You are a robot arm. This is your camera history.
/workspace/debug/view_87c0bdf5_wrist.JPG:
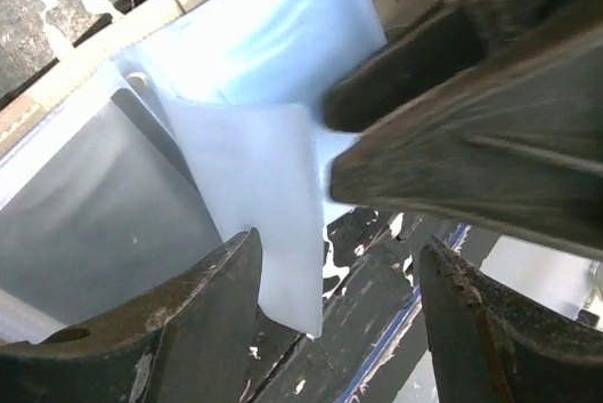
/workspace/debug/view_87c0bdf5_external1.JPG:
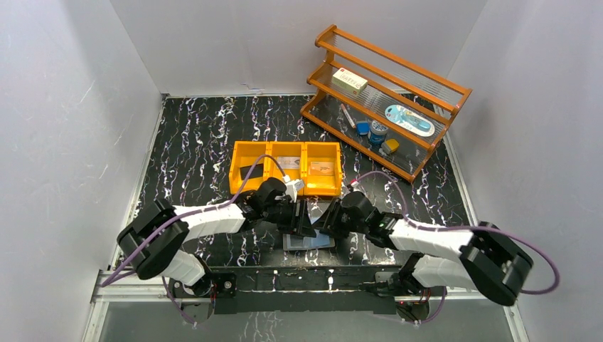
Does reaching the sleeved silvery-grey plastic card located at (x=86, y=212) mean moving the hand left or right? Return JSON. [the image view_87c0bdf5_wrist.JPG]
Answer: {"value": "left"}
